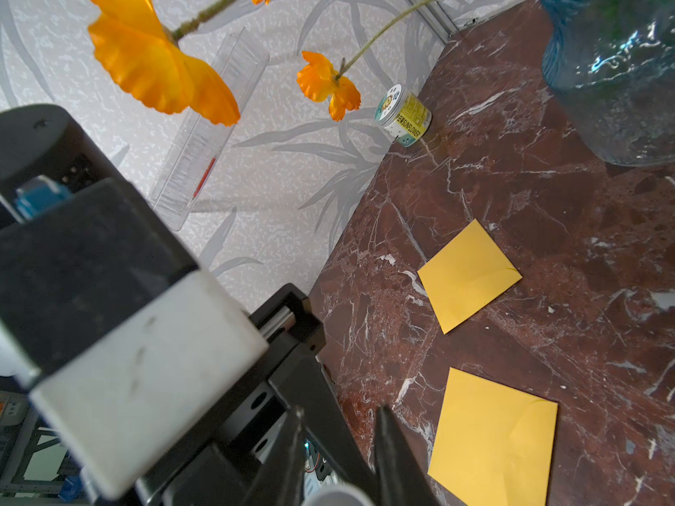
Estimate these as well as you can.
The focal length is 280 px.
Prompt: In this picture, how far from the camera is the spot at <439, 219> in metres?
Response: 0.454 m

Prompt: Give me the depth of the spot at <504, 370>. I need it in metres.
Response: 0.291 m

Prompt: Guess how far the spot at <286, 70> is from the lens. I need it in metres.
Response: 0.619 m

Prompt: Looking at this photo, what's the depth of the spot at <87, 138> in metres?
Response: 0.117 m

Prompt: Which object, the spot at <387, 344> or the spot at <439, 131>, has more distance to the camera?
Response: the spot at <439, 131>

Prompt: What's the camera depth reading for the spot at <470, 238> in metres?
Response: 0.387 m

